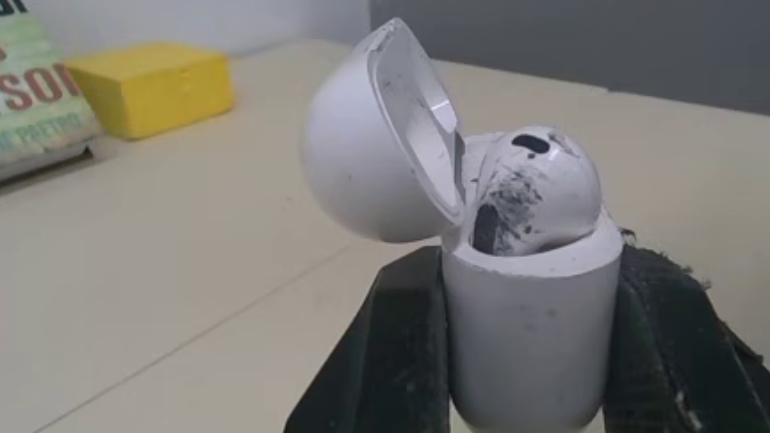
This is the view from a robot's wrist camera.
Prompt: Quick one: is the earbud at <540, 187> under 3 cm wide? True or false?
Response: True.

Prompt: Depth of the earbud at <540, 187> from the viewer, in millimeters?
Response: 73 mm.

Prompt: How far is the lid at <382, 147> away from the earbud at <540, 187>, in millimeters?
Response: 17 mm.

